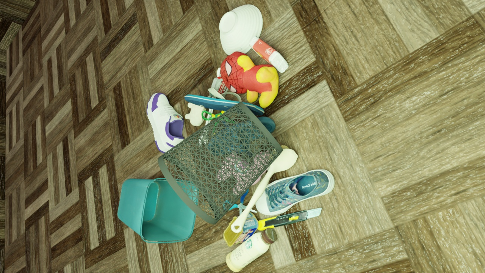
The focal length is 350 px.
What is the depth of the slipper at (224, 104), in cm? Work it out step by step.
Edge pixels: (184, 99), (264, 111)
True span across the line of sight ≈ 23.7 cm
Apparent span = √((264 − 184)² + (111 − 99)²) = 81 px
Distance = focal length × true span ÷ apparent span = 350 × 23.7 ÷ 81 = 102.4 cm
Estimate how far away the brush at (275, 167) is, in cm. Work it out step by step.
Edge pixels: (291, 149), (237, 233)
True span across the line of sight ≈ 25.2 cm
Apparent span = √((291 − 237)² + (233 − 149)²) = 100 px
Distance = focal length × true span ÷ apparent span = 350 × 25.2 ÷ 100 = 88.2 cm
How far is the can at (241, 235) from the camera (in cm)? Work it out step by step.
Edge pixels: (224, 240), (256, 217)
True span across the line of sight ≈ 10.8 cm
Apparent span = √((256 − 224)² + (240 − 217)²) = 39 px
Distance = focal length × true span ÷ apparent span = 350 × 10.8 ÷ 39 = 96.9 cm
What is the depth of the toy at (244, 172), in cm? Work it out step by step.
Edge pixels: (269, 150), (232, 191)
True span across the line of sight ≈ 15.5 cm
Apparent span = √((269 − 232)² + (191 − 150)²) = 55 px
Distance = focal length × true span ÷ apparent span = 350 × 15.5 ÷ 55 = 98.6 cm
